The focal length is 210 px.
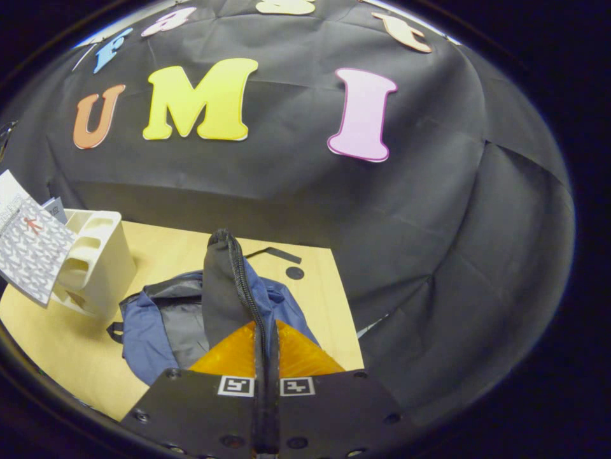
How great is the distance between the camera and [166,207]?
628 mm

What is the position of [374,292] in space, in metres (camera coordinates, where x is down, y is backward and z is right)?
(0.279, -0.799, 0.294)

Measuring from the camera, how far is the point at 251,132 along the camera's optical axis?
514 millimetres

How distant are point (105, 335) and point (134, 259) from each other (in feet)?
1.04

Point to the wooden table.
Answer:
(52,344)

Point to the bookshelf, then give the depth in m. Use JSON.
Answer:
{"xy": [100, 261], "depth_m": 0.273}

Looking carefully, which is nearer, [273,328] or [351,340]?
[273,328]

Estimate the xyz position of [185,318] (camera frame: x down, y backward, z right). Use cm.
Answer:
(21.8, -36.2, -25.4)

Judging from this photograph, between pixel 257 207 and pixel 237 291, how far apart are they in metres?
0.53

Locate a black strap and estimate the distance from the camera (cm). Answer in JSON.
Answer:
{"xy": [275, 252], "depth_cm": 69.8}

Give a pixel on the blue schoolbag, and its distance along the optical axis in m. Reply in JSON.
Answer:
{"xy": [145, 331], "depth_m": 0.285}

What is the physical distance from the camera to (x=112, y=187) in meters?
0.54

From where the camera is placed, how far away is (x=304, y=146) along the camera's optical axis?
53.8 cm

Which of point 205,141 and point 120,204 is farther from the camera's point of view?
point 120,204

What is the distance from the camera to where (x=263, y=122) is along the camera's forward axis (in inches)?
19.67

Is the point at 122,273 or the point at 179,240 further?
the point at 179,240

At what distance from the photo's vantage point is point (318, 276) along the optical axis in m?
0.64

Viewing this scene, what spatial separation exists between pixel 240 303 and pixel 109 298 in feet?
1.43

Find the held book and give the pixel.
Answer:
[27, 248]

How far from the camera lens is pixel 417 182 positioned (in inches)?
22.91

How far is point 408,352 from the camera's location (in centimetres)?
63.7

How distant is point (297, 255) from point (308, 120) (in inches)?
18.97
